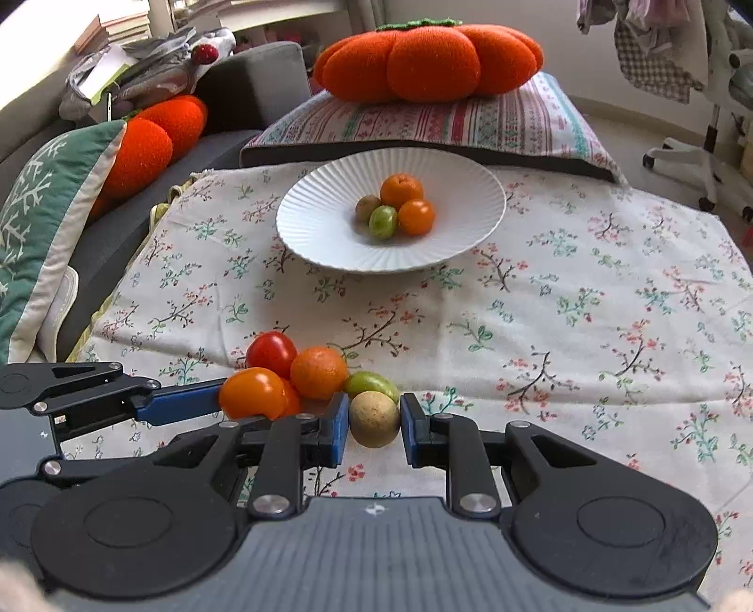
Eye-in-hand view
With respect to the image's vertical axis, is the green fruit at pixel [362, 381] displaced down or up from the orange tomato at pixel [417, 215]?
Answer: Down.
Does the tan round fruit at pixel [375, 415] lie closer to the camera than the green fruit at pixel [362, 381], or farther from it?
Answer: Closer.
Does the orange tomato at pixel [417, 215] span less than 3 inches in width? Yes or no?
Answer: Yes.
Answer farther or closer: relative to the camera, which way must the orange tomato at pixel [417, 215] move to reach the tan round fruit at pixel [375, 415]?
Answer: Closer.
